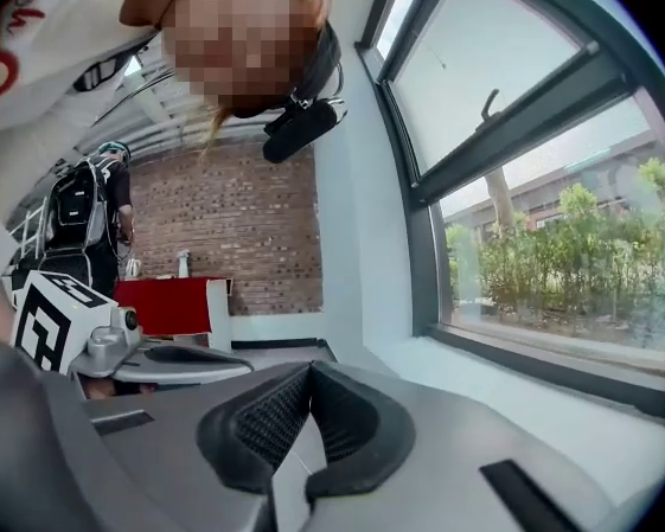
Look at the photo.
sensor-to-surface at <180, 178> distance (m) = 1.57
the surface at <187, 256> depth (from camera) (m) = 1.51
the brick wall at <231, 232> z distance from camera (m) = 1.67
